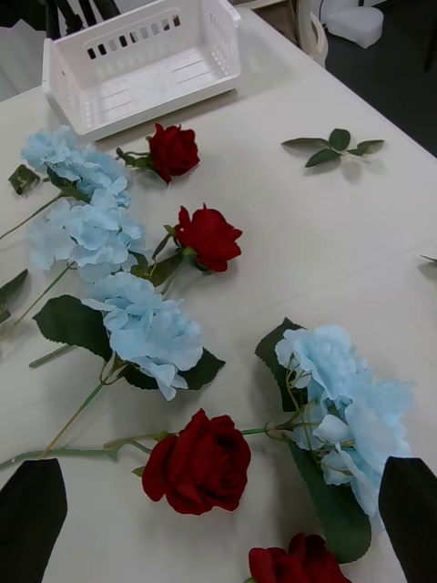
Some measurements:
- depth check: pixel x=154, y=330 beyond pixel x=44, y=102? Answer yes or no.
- no
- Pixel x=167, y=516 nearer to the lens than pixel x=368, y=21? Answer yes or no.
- yes
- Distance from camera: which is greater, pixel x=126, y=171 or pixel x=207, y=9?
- Pixel x=207, y=9 is deeper.
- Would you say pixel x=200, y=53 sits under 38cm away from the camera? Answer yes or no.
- no
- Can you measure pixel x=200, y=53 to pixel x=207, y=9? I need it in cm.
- ~8.4cm
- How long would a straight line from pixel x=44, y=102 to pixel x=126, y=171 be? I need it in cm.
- ~46.1cm
